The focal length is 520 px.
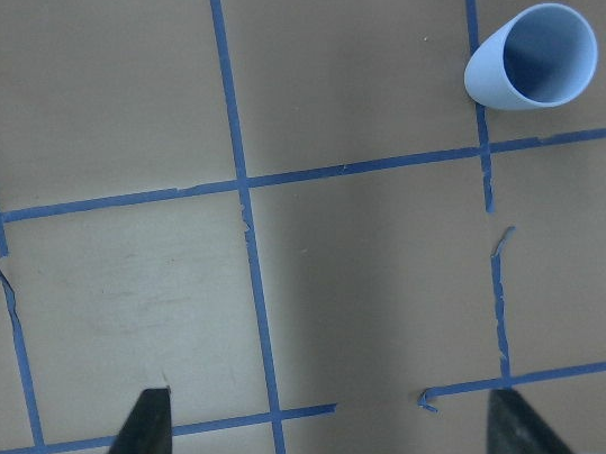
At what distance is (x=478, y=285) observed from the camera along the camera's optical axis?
1.743 feet

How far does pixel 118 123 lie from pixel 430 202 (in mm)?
310

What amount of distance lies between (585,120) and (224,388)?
17.53 inches

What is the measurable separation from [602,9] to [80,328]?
1.955ft

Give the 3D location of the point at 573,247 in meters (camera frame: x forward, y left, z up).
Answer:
(0.533, -0.272, -0.021)

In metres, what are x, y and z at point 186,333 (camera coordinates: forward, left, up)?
(0.516, 0.116, -0.105)

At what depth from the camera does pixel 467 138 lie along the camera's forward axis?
0.513 meters

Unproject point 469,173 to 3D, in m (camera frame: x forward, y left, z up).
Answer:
(0.517, -0.163, 0.053)

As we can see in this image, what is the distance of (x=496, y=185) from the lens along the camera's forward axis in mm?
520

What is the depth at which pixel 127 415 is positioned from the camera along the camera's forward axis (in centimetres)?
52.2

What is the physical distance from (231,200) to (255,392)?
0.642 ft

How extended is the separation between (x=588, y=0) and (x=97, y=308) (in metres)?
0.563

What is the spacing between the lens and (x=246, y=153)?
49.9 cm

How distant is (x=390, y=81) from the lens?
501 mm

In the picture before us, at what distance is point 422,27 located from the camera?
49.7 centimetres

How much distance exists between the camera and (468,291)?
531mm

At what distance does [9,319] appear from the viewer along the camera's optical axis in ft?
1.647

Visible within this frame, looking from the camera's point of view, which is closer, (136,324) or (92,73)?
(92,73)

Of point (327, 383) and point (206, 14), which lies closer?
point (206, 14)

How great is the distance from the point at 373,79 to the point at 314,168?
102 mm
